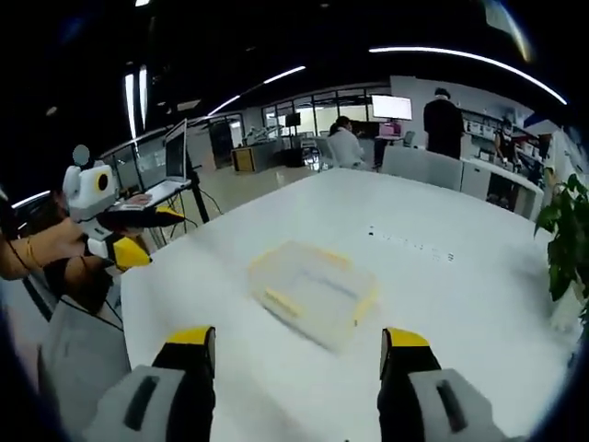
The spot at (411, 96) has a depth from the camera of 2.935 m.
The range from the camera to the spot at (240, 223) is 0.610 m.
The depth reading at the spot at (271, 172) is 4.388 m.
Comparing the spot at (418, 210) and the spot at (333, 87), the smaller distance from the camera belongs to the spot at (418, 210).
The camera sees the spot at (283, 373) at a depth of 0.209 m.
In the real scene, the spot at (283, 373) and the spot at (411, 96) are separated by 5.070 m, point to point.
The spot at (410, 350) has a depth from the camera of 0.070 m.
